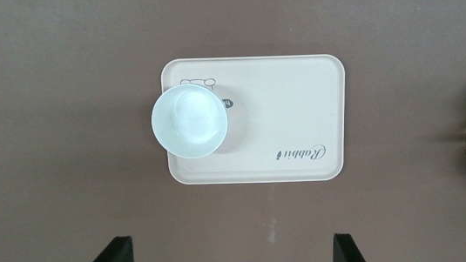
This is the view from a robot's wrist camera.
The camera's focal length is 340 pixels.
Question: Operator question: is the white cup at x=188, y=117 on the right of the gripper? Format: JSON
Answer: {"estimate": false}

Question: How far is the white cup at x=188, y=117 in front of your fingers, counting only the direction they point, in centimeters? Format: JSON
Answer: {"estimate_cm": 40.7}

